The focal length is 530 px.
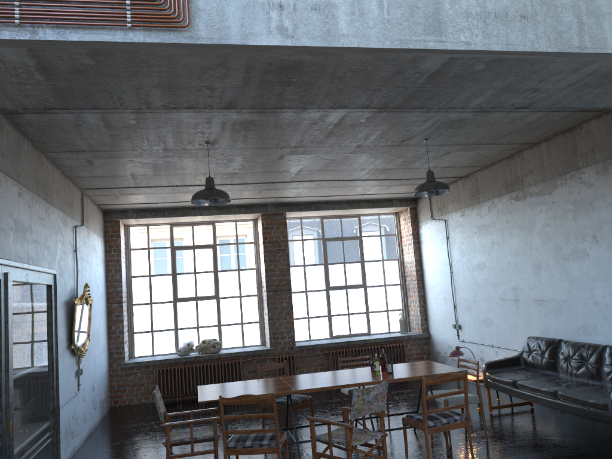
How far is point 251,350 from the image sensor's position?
1103 cm

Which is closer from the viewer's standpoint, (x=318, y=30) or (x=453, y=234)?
(x=318, y=30)

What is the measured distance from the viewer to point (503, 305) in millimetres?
8967

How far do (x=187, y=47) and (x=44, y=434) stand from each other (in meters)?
3.03

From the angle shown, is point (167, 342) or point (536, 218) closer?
point (536, 218)

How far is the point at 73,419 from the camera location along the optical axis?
7.34 m

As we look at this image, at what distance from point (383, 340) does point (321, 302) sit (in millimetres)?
1683

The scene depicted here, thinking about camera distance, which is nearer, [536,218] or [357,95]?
[357,95]

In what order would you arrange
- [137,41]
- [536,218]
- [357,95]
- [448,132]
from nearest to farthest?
1. [137,41]
2. [357,95]
3. [448,132]
4. [536,218]

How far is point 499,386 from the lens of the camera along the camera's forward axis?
7427mm

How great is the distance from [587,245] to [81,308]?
711 centimetres

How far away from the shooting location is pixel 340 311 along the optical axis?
12.4 meters

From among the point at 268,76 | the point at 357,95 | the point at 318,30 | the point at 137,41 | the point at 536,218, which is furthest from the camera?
the point at 536,218

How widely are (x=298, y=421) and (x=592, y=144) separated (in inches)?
224

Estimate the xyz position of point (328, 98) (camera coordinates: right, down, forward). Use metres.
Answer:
(0.17, -1.01, 4.11)

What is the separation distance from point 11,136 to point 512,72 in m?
4.72

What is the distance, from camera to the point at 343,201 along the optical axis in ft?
38.8

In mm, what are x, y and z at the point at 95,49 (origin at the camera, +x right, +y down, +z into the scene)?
(-1211, -1032, 3046)

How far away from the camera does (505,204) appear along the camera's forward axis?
8.77 meters

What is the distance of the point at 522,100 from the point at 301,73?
2.07 meters

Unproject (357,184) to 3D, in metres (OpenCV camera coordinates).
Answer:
(0.98, -0.85, 10.10)

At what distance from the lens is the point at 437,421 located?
5.54m

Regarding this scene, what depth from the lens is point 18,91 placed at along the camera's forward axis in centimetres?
354
